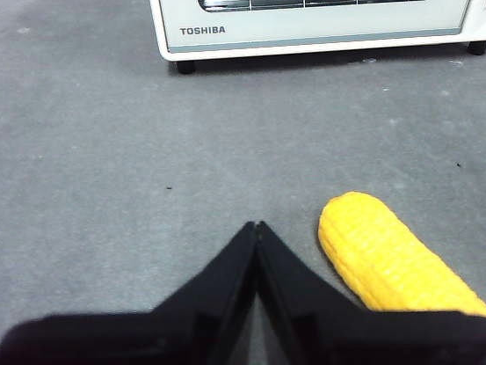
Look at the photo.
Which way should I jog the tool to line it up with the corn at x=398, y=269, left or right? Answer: Right.
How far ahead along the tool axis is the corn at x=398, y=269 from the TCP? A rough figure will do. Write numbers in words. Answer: Five centimetres.
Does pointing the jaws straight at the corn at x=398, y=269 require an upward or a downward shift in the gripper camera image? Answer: Down.
